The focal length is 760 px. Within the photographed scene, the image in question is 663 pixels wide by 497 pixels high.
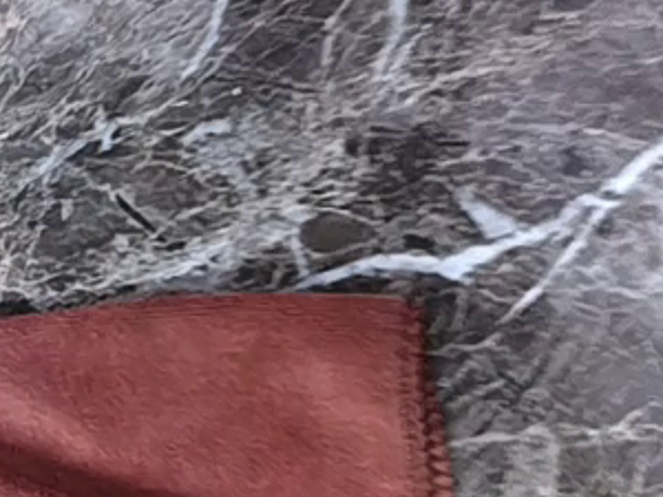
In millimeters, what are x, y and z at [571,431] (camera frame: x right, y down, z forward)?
(70, 52, 208)

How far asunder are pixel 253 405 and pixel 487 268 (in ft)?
0.250

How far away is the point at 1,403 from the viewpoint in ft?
0.681

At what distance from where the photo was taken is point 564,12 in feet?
0.706

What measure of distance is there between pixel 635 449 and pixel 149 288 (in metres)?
0.151

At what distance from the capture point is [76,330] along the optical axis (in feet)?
0.683

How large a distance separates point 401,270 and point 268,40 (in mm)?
77

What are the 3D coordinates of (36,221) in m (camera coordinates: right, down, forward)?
(-0.089, -0.009, 0.218)

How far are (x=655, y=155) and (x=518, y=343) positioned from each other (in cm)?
7.0

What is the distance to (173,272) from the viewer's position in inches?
8.47

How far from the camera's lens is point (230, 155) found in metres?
0.216

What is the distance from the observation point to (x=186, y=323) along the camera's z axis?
20.9 centimetres

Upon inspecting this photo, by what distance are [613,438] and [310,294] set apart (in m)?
0.099

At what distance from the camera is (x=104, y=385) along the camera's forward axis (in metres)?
0.208

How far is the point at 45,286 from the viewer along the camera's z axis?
216 mm

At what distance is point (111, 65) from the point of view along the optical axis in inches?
8.63

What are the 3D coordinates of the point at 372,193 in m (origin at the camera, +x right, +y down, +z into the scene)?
(0.012, -0.016, 0.214)

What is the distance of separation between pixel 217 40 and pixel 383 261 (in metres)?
0.081
